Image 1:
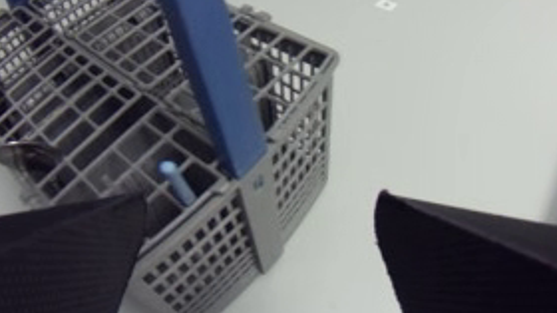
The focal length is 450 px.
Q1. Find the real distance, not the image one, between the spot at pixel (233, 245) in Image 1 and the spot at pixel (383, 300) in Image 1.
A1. That's roughly 0.105 m.

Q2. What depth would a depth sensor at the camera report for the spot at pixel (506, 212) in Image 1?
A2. It's about 0.284 m away.

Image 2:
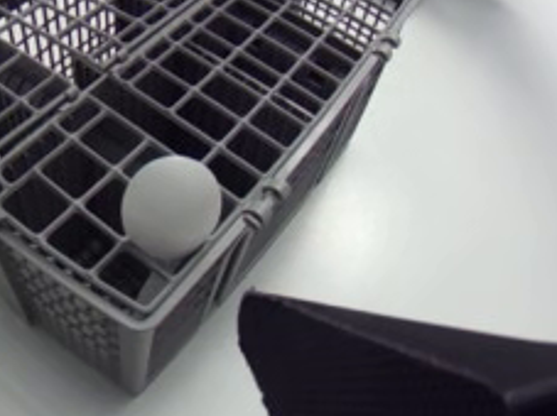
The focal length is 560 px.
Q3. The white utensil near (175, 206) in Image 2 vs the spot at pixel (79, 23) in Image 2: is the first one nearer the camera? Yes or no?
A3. Yes.

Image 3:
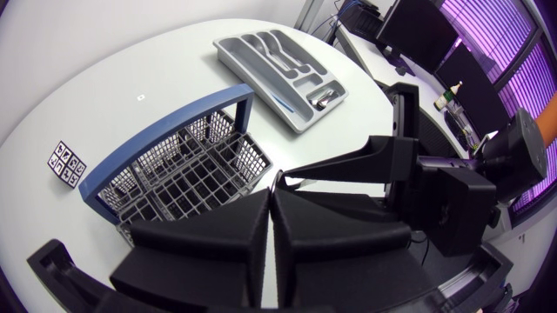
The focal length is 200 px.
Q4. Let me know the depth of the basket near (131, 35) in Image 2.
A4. It's 0.204 m away.

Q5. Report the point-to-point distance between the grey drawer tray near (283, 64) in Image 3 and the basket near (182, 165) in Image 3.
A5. The distance is about 0.497 m.

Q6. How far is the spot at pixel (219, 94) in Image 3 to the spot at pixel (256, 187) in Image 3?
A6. Around 0.231 m, point to point.

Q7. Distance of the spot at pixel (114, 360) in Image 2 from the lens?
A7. Its depth is about 0.208 m.

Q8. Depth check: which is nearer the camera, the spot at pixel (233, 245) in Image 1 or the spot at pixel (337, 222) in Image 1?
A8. Should be the spot at pixel (233, 245) in Image 1.

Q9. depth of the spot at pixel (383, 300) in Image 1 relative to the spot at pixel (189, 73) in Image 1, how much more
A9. Just about 0.125 m.

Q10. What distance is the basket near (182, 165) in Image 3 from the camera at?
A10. That's 0.231 m.

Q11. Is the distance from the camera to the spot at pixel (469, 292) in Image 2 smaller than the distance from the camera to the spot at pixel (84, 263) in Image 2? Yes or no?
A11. No.

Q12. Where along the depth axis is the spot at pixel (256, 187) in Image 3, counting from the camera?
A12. Estimated at 0.374 m.

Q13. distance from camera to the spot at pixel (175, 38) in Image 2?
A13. About 0.210 m from the camera.

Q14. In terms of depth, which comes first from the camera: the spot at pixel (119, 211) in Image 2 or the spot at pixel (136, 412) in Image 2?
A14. Should be the spot at pixel (119, 211) in Image 2.

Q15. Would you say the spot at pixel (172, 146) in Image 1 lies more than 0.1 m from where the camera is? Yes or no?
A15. Yes.

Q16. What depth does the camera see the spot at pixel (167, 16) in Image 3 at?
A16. Around 0.521 m.

